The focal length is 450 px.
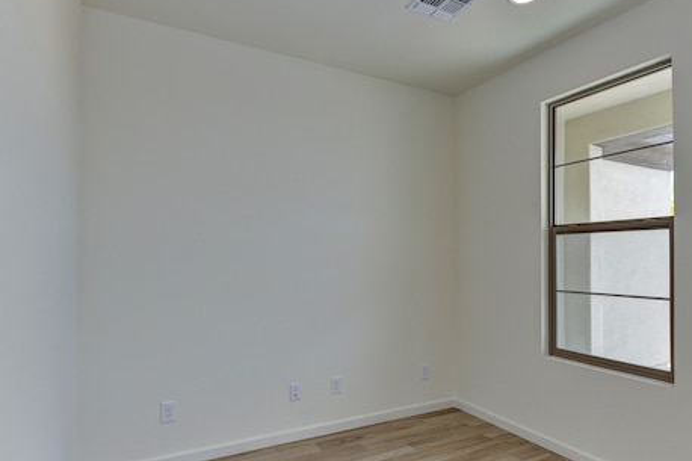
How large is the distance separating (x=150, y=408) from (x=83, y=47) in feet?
6.93

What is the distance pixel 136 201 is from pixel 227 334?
3.20ft

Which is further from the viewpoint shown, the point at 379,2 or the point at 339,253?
the point at 339,253

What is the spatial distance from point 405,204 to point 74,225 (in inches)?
87.8

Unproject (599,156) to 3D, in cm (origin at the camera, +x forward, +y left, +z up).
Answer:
(279, -165, 48)

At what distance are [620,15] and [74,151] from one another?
3092 millimetres

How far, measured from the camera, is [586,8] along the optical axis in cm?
248

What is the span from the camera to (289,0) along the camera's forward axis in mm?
2633

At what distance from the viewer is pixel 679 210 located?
2.17 metres

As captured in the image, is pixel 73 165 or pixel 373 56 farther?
pixel 373 56

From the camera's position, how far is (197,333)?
9.67 feet

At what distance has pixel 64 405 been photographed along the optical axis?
7.33 feet

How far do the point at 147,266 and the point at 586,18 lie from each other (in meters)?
2.99

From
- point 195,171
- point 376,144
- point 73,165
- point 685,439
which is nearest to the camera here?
point 685,439

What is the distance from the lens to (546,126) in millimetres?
3065

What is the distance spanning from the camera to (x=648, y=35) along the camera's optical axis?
7.74 ft

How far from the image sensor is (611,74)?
2560mm

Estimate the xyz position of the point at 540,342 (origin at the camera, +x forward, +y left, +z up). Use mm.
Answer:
(2972, -1351, -777)

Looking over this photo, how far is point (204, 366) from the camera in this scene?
9.69 feet

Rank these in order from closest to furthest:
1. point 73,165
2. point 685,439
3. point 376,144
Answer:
point 685,439 → point 73,165 → point 376,144

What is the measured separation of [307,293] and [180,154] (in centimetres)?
122

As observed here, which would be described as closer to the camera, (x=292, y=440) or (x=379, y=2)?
(x=379, y=2)

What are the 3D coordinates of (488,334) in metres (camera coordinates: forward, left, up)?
(3.46, -1.14, -0.83)
